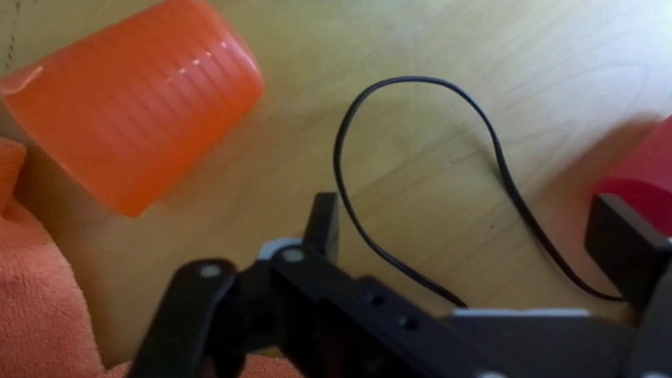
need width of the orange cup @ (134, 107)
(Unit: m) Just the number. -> 0.086
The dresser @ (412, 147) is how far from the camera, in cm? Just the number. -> 26.2
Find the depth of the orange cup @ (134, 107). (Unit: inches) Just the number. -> 7.1
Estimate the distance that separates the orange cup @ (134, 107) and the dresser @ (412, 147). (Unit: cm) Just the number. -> 14.2
